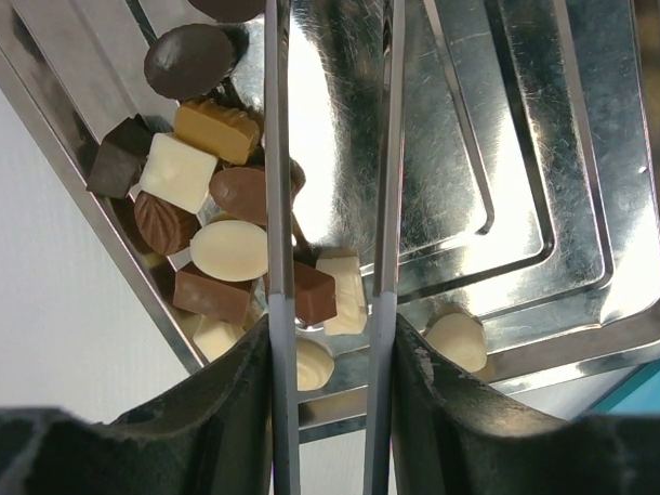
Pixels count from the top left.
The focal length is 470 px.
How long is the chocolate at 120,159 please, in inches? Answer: About 1.4 in
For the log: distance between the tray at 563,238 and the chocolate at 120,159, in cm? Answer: About 19.3 cm
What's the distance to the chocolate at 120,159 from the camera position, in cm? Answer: About 18.7 cm
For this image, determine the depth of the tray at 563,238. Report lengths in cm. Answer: About 21.0 cm
